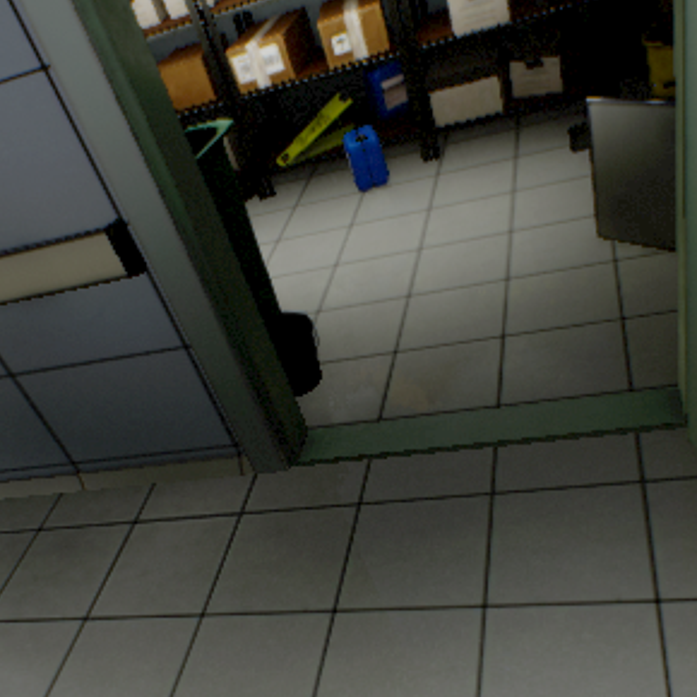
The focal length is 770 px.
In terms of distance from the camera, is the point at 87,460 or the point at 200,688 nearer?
the point at 200,688

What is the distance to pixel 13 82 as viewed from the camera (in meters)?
2.46

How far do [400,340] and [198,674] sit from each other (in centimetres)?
190

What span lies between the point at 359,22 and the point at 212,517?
345 cm

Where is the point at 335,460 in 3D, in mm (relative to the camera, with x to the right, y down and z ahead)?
(-55, 474, 3096)

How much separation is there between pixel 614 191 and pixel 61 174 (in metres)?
2.31

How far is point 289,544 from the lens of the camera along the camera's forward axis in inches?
109

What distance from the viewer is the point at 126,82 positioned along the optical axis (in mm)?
2398

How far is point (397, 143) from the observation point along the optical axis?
550 centimetres

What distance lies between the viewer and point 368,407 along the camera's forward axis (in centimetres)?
336

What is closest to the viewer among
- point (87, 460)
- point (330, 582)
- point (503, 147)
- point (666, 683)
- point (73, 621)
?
point (666, 683)

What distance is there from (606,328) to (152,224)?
1906mm

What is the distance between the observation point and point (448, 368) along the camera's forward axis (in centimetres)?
343

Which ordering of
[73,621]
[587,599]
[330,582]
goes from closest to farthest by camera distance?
[587,599] < [330,582] < [73,621]

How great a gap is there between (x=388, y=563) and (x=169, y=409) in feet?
3.70

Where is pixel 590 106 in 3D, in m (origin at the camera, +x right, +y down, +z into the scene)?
(1.01, -0.96, 3.47)

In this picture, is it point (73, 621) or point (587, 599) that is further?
point (73, 621)

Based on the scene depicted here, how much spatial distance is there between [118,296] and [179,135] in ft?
1.97

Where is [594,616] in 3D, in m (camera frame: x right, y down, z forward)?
(0.72, 0.79, 2.16)

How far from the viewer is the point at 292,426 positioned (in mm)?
3129

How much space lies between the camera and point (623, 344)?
3209 millimetres

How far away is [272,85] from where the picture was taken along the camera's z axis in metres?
5.46

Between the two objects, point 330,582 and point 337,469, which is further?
point 337,469
